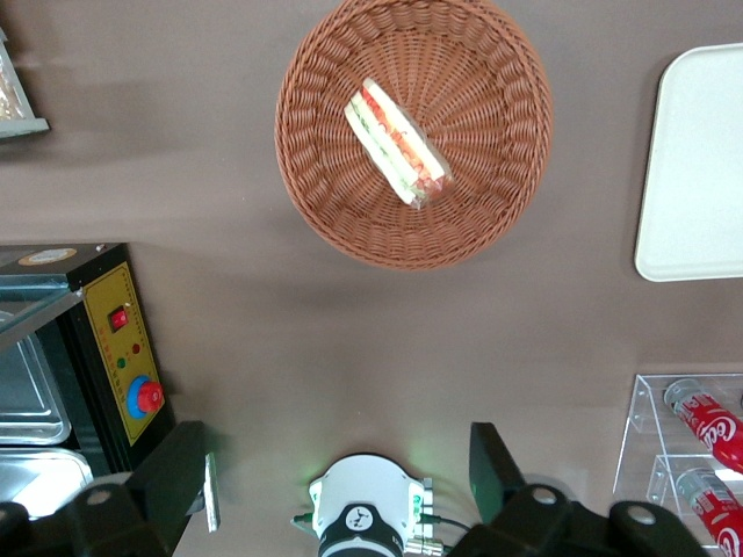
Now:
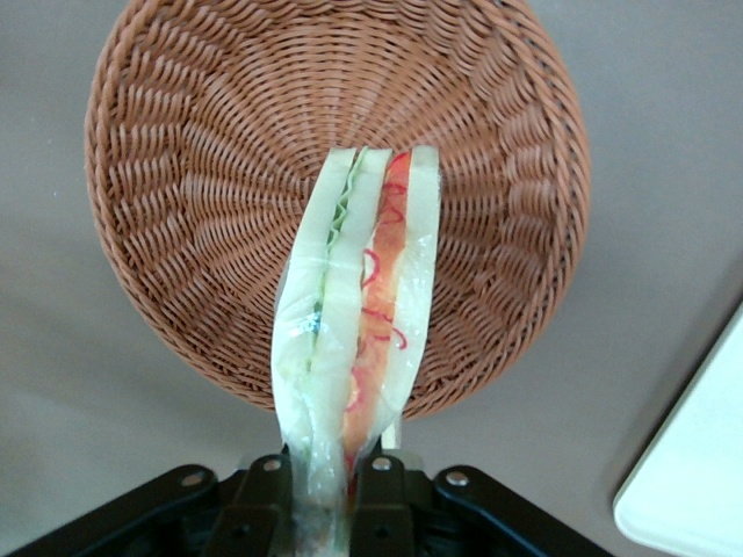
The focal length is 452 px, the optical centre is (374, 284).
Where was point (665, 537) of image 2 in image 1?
[674, 273]
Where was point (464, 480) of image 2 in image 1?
on the gripper
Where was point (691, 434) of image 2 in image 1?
[661, 198]
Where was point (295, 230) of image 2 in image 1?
hidden
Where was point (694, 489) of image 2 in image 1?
[678, 234]
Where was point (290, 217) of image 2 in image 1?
hidden
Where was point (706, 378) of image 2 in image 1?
[654, 160]
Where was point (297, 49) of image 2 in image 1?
[367, 61]
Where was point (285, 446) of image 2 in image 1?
on the gripper
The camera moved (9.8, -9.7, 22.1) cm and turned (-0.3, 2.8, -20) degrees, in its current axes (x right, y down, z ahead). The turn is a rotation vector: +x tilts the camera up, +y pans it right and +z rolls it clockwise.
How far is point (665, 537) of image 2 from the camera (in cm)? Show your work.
In image 1: (674, 273)
Lens distortion: small
Without the rotation = (674, 273) rotated by (0.3, -2.8, 20) degrees = (630, 367)
Disparity in y = 367 − 537 = -170 px
Pixels from centre = 367 − 284 = 83 px
Depth = (focal length × move down − pixels from centre × move ahead) / disparity = (452 × (-9.7) − 83 × 22.1) / (-170) = (-4384.4 − 1834.3) / (-170) = -6218.7 / (-170) = 36.6 cm
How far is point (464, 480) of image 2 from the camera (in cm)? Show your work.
In image 1: it moves with the camera, so can't triangulate
Depth by eye ≈ 10.7 cm
